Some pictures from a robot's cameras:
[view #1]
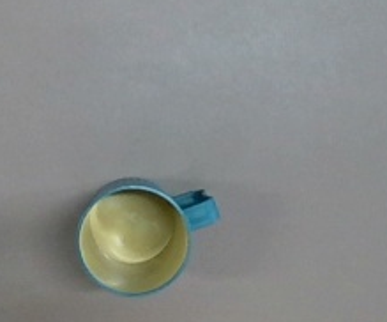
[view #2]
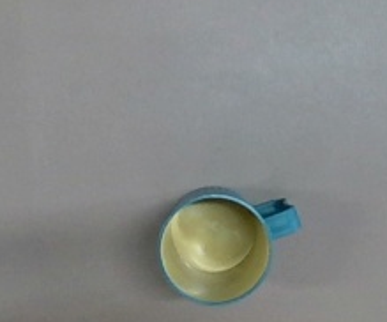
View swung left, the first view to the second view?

yes

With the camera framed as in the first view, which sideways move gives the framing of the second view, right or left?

left

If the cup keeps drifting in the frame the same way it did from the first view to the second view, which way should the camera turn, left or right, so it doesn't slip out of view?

right

